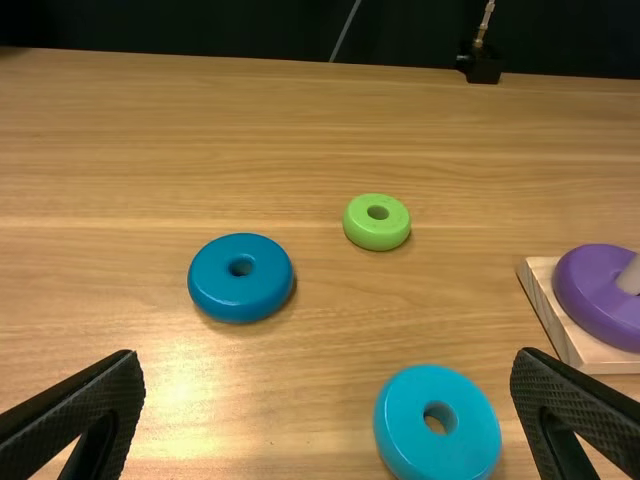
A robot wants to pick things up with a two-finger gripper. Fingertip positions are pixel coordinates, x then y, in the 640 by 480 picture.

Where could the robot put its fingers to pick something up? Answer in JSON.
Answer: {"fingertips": [[330, 218], [421, 238]]}

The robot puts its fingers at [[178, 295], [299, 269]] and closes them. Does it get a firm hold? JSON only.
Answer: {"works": true}

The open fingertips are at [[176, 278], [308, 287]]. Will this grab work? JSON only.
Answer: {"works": true}

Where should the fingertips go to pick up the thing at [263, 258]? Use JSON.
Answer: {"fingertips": [[172, 292], [306, 275]]}

